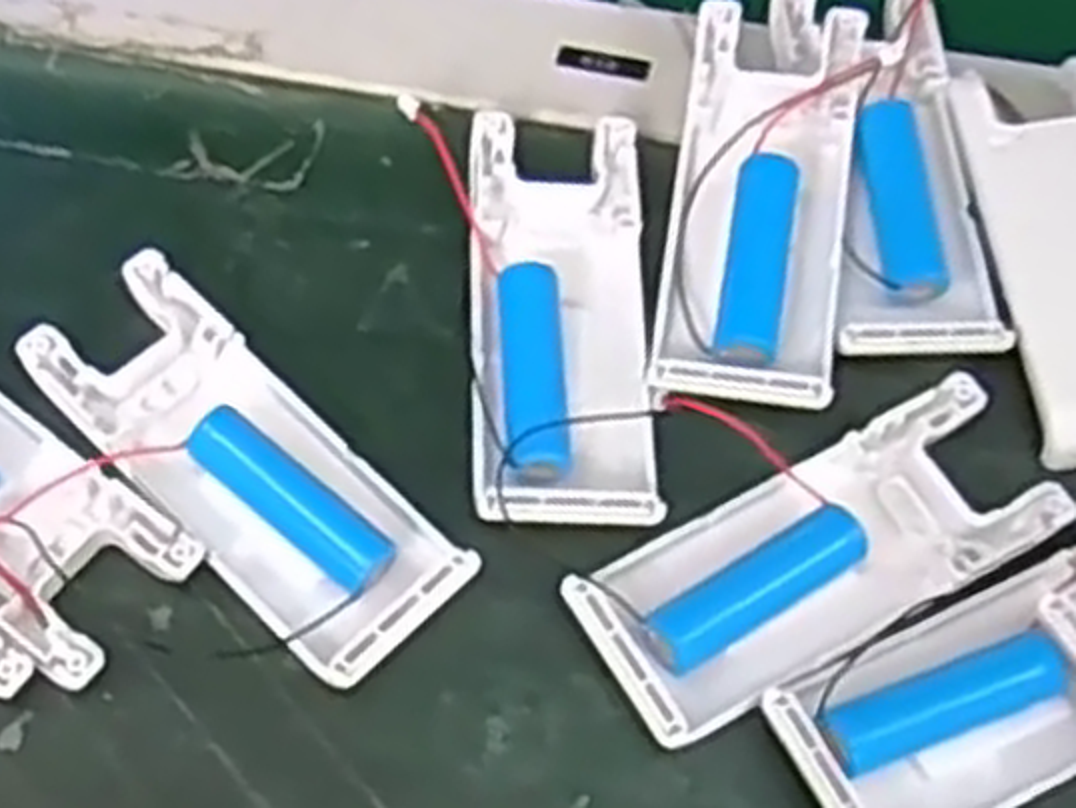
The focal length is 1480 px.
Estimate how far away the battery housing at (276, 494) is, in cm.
31.4
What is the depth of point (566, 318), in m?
0.329
